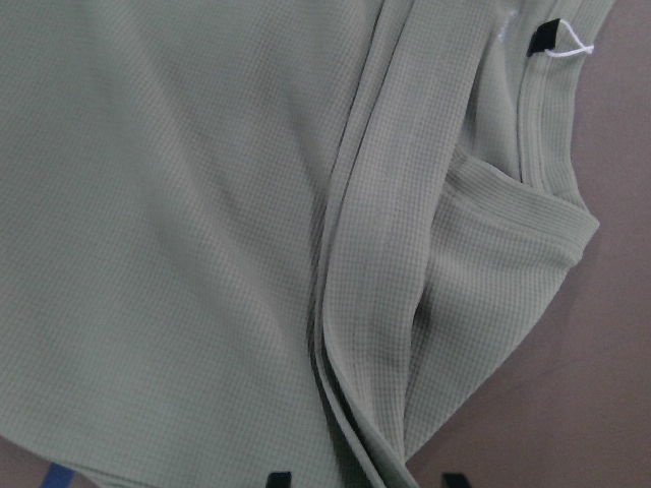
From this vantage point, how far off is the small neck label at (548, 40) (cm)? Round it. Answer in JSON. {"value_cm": 22}
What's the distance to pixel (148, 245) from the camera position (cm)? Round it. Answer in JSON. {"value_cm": 20}
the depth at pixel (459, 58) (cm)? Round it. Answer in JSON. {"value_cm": 22}
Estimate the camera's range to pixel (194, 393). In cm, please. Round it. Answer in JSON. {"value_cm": 19}
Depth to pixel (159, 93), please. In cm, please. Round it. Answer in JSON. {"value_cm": 20}
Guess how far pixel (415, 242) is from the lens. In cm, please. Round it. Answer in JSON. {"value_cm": 20}
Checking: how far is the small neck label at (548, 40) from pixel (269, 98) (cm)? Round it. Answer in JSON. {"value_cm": 13}
